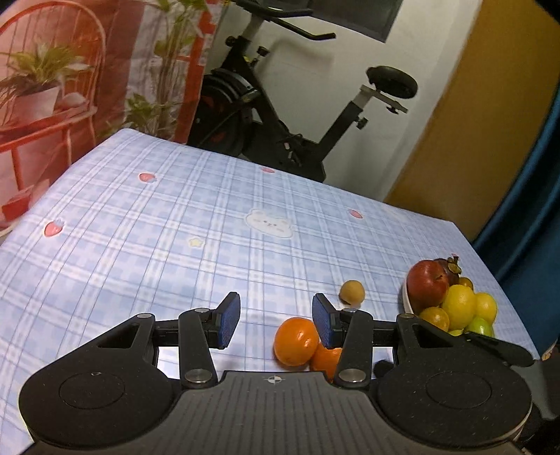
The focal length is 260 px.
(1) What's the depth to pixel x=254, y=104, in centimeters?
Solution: 102.5
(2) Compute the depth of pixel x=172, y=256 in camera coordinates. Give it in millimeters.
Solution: 247
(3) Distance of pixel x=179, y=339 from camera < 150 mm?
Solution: yep
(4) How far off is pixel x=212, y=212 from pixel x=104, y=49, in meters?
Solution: 0.655
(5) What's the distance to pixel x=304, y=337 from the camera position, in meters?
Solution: 0.187
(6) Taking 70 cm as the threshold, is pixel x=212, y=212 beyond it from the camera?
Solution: nope
